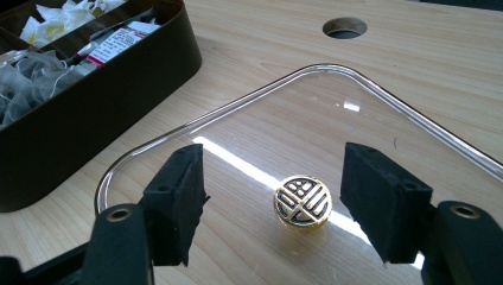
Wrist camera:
Tell me how wide the gold knob at (303, 200) is.
A) 3.3cm B) 2.0cm
A
Given the box at (119, 76) and the gold knob at (303, 200), return the one closer to the camera.
A) the gold knob B) the box
A
